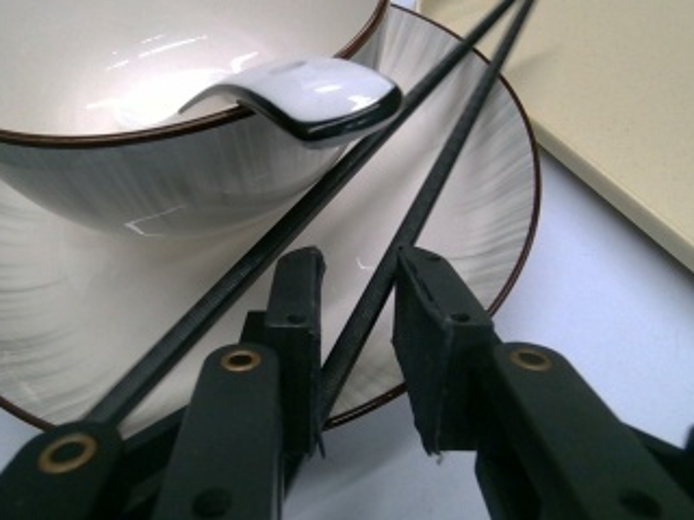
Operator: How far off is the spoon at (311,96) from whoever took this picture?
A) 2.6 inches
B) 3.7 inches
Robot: A) 2.6 inches
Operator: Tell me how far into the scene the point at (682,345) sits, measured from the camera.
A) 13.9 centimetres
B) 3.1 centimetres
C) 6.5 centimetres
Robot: A) 13.9 centimetres
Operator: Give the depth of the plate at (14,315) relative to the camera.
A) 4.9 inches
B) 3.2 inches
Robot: A) 4.9 inches
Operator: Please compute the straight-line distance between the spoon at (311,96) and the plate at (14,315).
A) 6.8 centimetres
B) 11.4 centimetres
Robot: B) 11.4 centimetres
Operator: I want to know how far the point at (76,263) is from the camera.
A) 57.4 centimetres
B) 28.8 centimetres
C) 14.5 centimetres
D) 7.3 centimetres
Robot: C) 14.5 centimetres
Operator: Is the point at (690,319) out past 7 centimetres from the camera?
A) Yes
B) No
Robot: A) Yes
